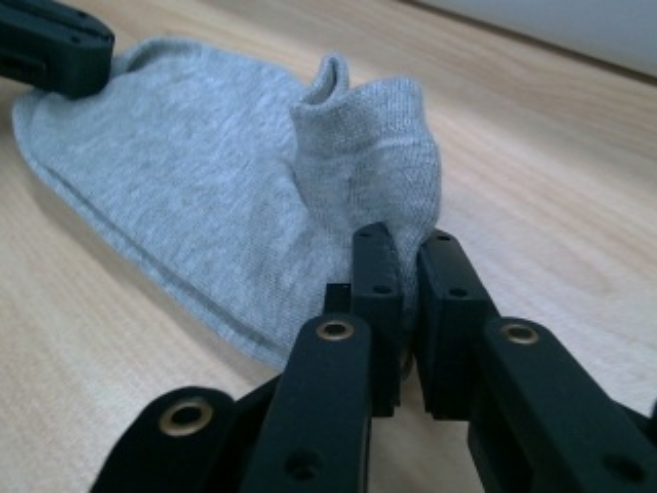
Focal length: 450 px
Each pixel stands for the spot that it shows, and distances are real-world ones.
The straight-line distance between the spot at [473, 432] and the spot at [407, 300] is 1 inch.
Out of the spot at [450, 148] and the spot at [247, 362], the one further from the camera is the spot at [450, 148].
Given the spot at [508, 194] and the spot at [407, 300], the farther one from the lens is the spot at [508, 194].
